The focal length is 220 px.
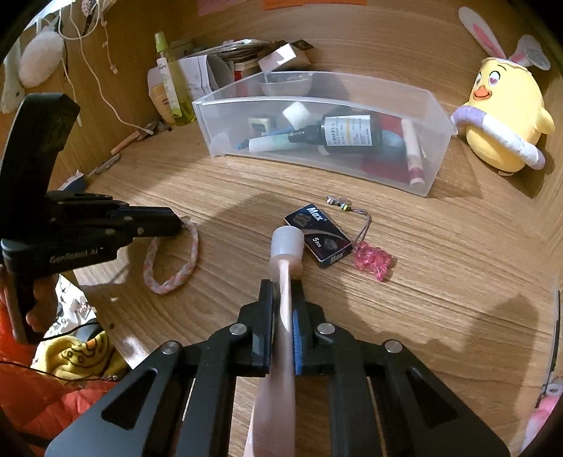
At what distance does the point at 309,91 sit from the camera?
10.94 inches

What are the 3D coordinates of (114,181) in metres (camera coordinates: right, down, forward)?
(-0.270, -0.086, 0.280)

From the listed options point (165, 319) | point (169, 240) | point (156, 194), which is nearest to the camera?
point (165, 319)

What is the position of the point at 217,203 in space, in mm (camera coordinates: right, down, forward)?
(-56, -29, 197)

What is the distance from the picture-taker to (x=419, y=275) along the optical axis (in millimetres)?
124

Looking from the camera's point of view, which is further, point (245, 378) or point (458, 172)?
point (458, 172)

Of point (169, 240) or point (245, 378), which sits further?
point (169, 240)

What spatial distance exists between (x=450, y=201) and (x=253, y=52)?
15.08 inches

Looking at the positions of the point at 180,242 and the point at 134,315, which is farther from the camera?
the point at 180,242

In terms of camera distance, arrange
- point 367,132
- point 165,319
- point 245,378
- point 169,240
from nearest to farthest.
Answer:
point 245,378
point 165,319
point 367,132
point 169,240

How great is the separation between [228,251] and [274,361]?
97 millimetres

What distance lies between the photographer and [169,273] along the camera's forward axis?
0.151 metres

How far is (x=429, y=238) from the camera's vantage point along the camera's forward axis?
140 mm

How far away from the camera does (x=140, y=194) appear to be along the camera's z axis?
0.765 feet

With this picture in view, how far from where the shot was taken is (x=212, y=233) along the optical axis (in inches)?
6.81

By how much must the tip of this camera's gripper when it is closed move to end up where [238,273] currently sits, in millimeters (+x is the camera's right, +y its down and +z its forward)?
(-28, -9, 17)

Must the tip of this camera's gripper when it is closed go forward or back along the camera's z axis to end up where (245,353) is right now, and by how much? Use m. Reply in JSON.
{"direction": "back", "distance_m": 0.060}

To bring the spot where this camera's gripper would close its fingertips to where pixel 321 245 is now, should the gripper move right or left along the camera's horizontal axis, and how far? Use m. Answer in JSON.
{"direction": "right", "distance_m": 0.028}

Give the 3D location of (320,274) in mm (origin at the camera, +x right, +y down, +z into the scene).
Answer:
(28, 26, 137)

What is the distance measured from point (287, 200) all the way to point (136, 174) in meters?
0.250

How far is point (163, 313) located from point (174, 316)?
0.033 feet

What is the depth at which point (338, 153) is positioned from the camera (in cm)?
18.4

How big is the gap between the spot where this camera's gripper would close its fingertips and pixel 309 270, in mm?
26

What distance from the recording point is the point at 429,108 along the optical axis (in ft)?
0.609

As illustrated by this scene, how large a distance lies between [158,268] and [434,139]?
0.241 metres

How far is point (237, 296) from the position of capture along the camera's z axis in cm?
13.4

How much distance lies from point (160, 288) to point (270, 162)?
0.169 m
